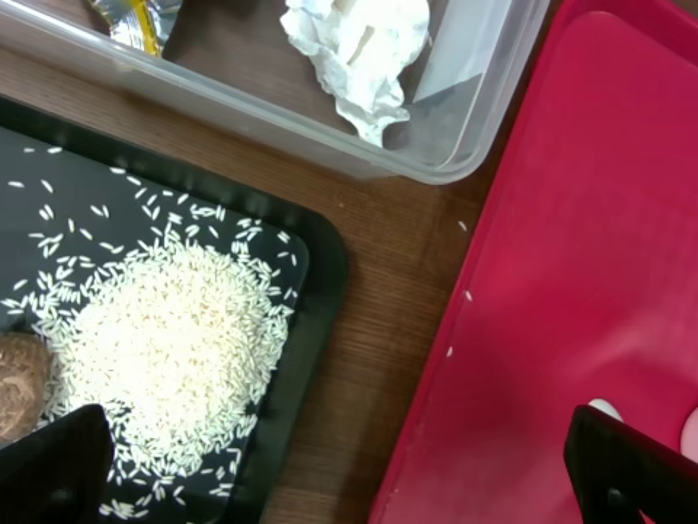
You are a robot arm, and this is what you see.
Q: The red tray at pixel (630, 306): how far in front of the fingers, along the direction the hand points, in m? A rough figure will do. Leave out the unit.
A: 0.19
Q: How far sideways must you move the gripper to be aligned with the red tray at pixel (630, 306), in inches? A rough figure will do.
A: 7 right
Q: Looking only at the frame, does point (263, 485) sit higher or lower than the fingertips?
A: lower
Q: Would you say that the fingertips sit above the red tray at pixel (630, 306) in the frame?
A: no
